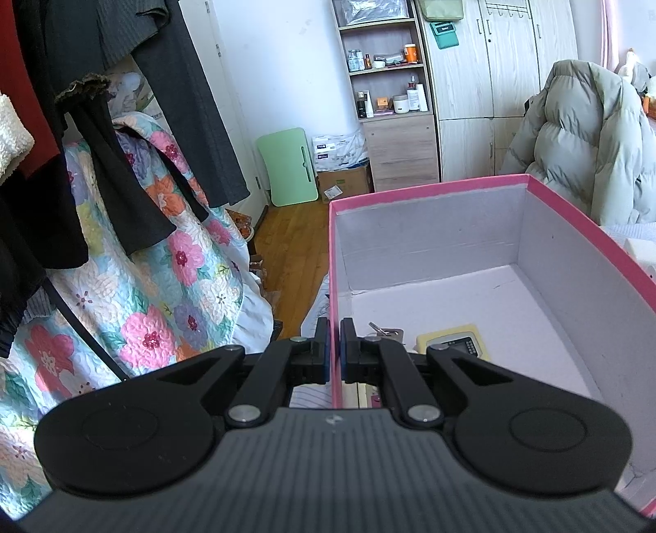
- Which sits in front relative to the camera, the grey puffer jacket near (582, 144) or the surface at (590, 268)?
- The surface at (590, 268).
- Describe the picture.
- A black gripper is in front of an open white box with pink edges in a cluttered room with hanging clothes, a floral quilt, shelves and a puffer jacket.
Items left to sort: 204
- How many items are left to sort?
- There are 204 items left to sort.
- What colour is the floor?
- Brown
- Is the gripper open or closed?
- Nearly closed, with a small gap
